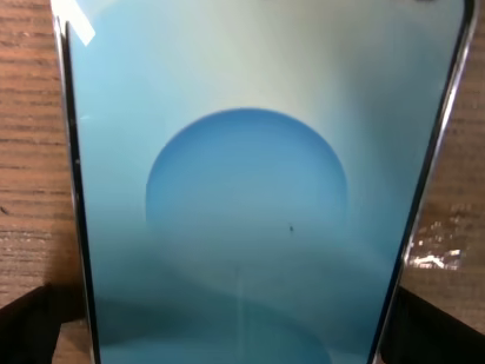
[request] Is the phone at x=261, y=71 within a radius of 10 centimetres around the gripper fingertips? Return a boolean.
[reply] True
